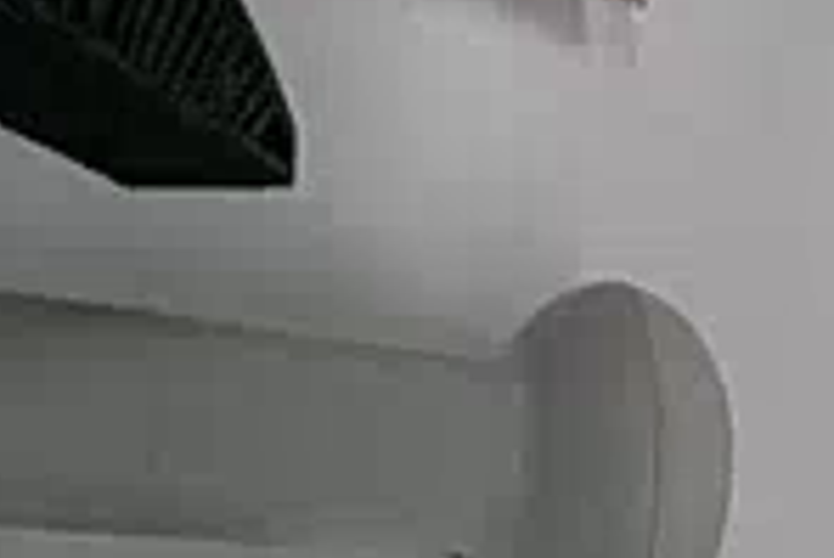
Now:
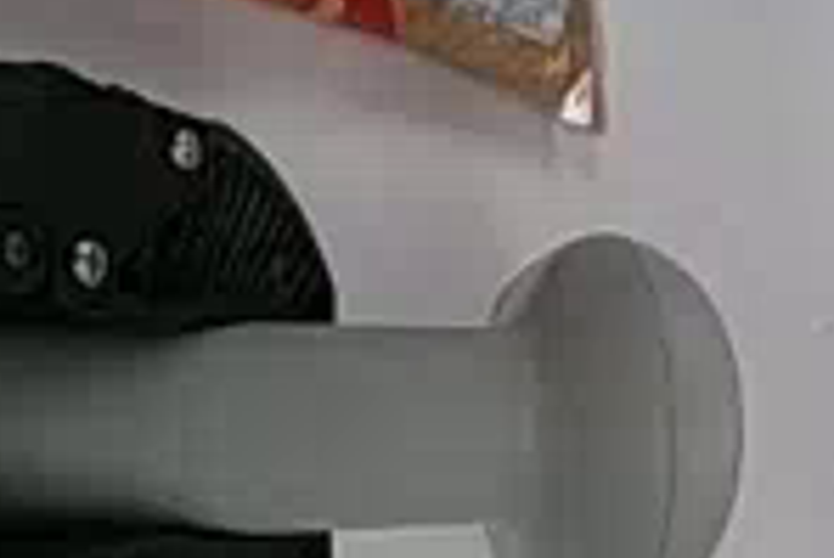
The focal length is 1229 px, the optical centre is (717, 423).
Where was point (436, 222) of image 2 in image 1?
[430, 92]
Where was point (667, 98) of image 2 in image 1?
out of view
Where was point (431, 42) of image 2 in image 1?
out of view
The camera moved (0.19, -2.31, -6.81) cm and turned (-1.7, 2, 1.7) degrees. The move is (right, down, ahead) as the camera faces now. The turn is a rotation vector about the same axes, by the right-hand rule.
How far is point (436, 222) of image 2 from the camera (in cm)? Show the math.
Match in image 1: (430, 92)
Lens distortion: small
With the camera's turn undone = (430, 92) rotated by (1.7, -2, -1.7) degrees = (371, 59)
Disparity in y = 59 − 222 = -163 px
Pixels from centre = 59 − 423 = -364 px
Depth = (focal length × move down − pixels from centre × move ahead) / disparity = (1229 × (-2.31) − (-364) × (-6.81)) / (-163) = (-2838.99 − 2478.84) / (-163) = -5317.83 / (-163) = 32.6 cm
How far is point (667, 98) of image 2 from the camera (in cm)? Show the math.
Match in image 1: out of view, so can't triangulate
Depth by eye ≈ 40.4 cm
